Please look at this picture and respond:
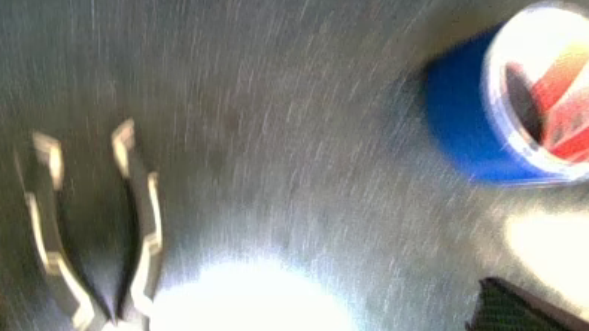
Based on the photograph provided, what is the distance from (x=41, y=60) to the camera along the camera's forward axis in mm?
232

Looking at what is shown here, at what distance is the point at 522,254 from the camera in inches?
12.81

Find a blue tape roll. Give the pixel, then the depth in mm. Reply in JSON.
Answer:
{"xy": [528, 90], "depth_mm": 351}

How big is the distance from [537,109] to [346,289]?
0.617 ft

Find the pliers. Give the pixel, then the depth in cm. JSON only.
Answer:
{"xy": [143, 233], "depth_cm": 23.5}

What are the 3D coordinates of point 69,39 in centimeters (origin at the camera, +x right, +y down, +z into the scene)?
(-11.9, -6.7, 23.9)

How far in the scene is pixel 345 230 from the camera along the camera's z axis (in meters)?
0.283

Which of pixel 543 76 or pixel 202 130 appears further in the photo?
pixel 543 76

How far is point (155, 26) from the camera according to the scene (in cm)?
25.9

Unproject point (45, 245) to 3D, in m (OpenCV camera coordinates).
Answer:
(-0.116, 0.038, 0.214)

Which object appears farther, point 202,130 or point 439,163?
point 439,163

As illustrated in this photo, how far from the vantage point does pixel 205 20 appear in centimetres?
27.1

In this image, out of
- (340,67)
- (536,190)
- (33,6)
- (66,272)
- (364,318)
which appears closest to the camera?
(66,272)

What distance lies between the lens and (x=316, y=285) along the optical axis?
0.885ft

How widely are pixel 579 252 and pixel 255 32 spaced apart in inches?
9.94

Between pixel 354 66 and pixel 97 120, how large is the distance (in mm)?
160

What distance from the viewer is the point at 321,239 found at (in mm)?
276

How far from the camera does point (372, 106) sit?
307 millimetres

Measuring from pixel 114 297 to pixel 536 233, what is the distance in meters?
0.261
